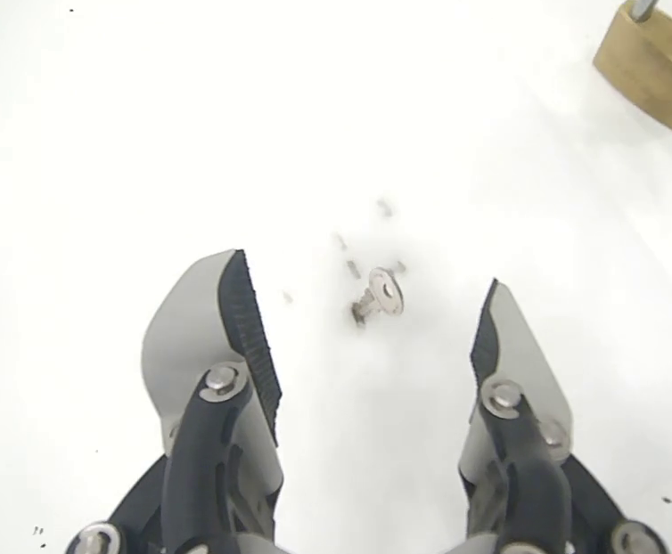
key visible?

yes

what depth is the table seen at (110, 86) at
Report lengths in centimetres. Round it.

24 centimeters

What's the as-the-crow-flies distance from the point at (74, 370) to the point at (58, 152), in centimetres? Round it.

12 centimeters

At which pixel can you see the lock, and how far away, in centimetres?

(670, 60), 14 centimeters

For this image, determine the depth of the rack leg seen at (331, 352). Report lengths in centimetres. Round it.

I can't spot any rack leg.

